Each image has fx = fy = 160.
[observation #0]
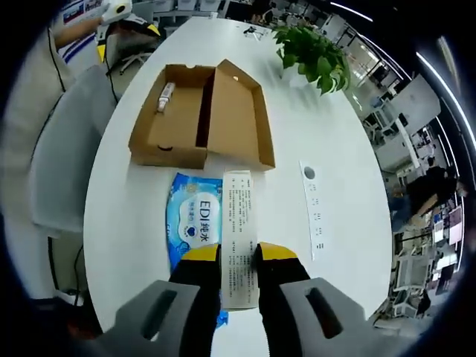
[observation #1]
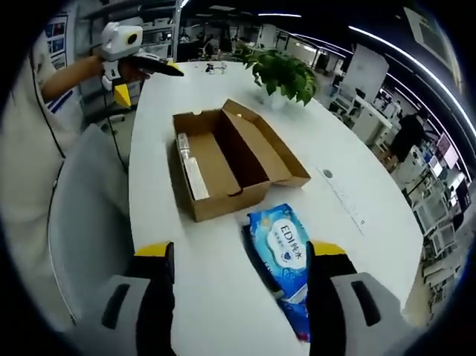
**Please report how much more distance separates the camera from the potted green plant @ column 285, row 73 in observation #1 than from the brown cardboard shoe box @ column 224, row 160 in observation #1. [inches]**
about 4.2 inches

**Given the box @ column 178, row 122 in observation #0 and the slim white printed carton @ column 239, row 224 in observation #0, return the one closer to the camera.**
the slim white printed carton

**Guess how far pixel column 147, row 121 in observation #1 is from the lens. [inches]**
about 20.0 inches

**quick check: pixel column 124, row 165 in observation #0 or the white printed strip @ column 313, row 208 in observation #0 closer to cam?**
pixel column 124, row 165 in observation #0

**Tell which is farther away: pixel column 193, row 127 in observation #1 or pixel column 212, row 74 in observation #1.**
pixel column 212, row 74 in observation #1

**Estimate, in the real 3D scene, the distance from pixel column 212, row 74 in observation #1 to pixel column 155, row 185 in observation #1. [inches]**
about 39.6 inches

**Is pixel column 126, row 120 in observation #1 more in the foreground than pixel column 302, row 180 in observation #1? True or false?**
false

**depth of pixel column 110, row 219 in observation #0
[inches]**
about 9.6 inches

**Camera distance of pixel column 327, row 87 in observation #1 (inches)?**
about 150.2 inches

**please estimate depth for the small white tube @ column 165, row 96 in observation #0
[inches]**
about 14.1 inches

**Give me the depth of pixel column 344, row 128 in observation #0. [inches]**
about 23.4 inches

